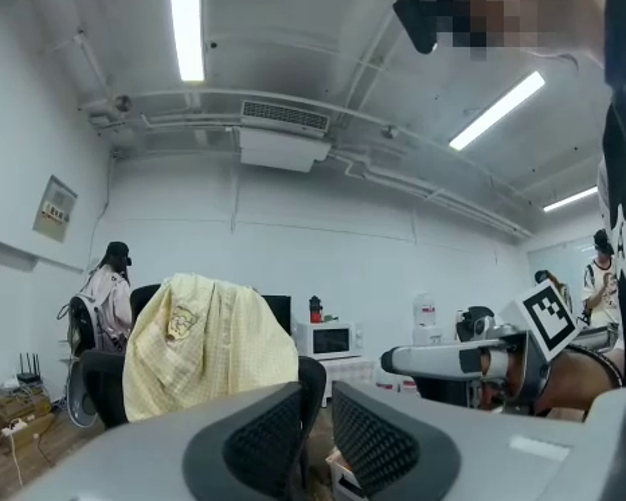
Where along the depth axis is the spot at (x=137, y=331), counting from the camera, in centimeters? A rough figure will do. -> About 22 cm.
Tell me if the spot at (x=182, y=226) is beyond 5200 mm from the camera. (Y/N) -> N.
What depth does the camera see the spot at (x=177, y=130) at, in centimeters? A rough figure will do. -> About 209 cm.
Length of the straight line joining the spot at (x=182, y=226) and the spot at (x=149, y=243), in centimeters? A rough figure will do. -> About 44 cm.
